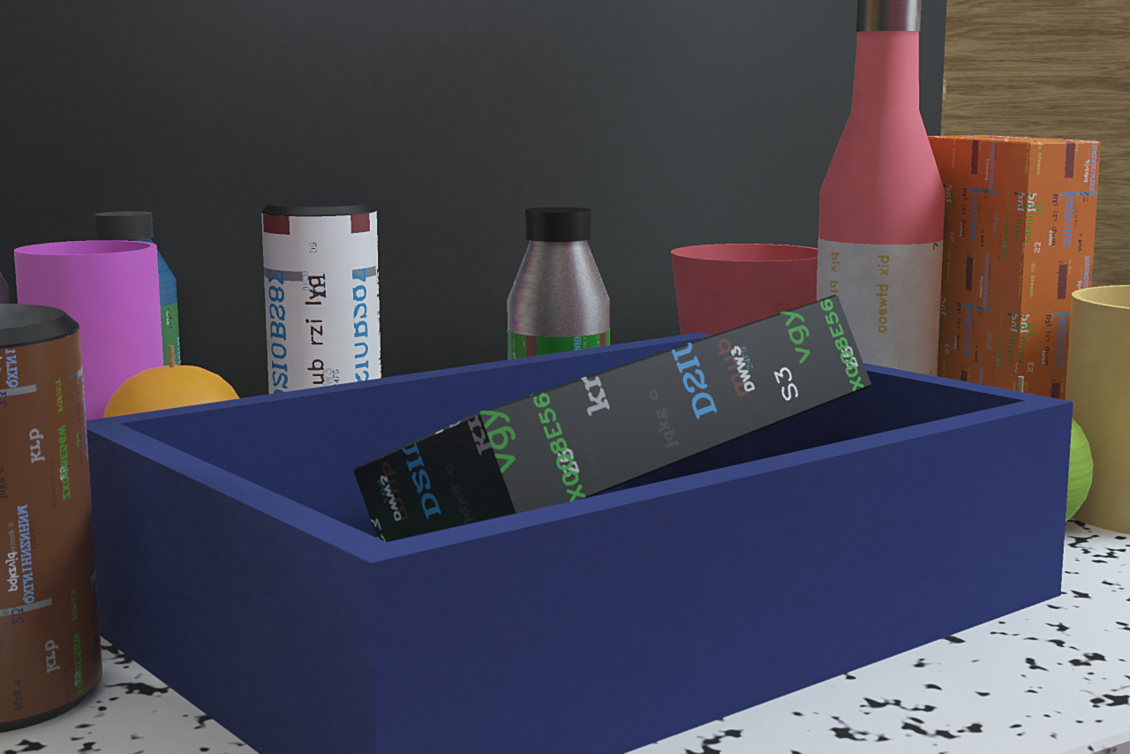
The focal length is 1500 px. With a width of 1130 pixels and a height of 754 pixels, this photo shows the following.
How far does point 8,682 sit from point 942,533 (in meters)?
0.305

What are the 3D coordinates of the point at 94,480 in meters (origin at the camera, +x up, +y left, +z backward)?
(-0.036, 0.162, -0.515)

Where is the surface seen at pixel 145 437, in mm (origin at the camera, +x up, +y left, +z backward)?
(-20, 140, -502)

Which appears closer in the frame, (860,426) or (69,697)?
(69,697)

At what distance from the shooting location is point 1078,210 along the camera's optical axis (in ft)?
2.284

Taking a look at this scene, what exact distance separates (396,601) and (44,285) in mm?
405

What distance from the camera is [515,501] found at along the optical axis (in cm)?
46.7

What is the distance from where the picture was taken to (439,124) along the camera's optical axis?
3.375 ft

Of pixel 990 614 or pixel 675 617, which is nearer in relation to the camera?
pixel 675 617

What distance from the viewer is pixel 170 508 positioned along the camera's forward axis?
0.466 metres

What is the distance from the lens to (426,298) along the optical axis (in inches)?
41.17

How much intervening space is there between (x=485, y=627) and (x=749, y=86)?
2.723 feet

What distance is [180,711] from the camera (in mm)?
466

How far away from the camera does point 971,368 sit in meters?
0.733

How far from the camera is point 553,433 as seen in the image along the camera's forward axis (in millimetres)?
482

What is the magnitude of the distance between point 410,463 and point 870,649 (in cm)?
16.6

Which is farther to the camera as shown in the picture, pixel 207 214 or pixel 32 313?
pixel 207 214
